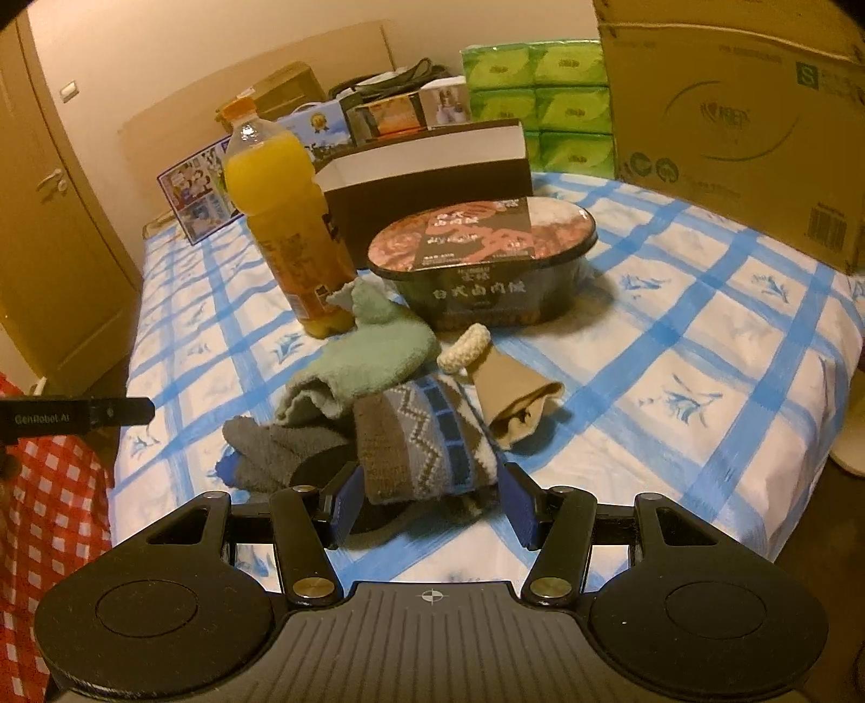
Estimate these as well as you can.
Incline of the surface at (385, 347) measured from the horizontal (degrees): 22 degrees
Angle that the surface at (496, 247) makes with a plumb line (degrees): 88 degrees
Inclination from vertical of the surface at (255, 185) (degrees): 13 degrees
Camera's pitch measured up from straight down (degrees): 49 degrees
